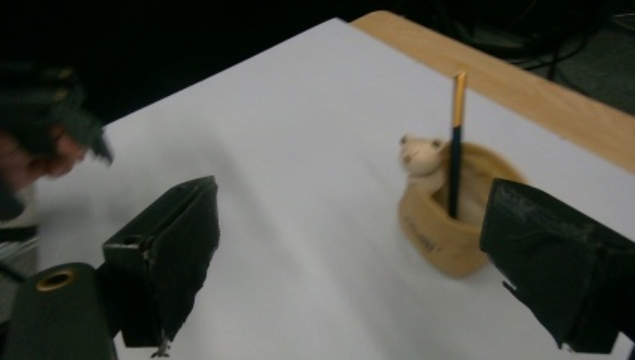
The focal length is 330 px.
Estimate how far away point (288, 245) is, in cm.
29.8
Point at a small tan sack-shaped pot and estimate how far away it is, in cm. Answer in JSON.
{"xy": [444, 236], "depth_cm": 21.5}
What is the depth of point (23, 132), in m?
0.192
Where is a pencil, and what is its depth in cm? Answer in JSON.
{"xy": [459, 78], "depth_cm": 22.9}
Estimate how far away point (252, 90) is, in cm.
46.2
